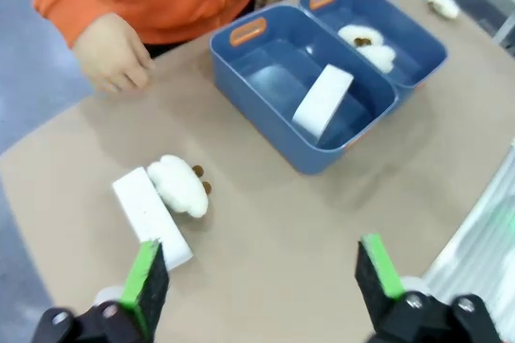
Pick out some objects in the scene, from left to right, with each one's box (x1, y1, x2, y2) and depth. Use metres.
white rectangular block: [113, 167, 193, 271]; 0.408 m
white plush toy: [147, 154, 209, 218]; 0.454 m
blue plastic bin: [211, 5, 396, 174]; 0.634 m
white rectangular block: [293, 64, 353, 139]; 0.493 m
white plush toy: [358, 45, 395, 74]; 0.601 m

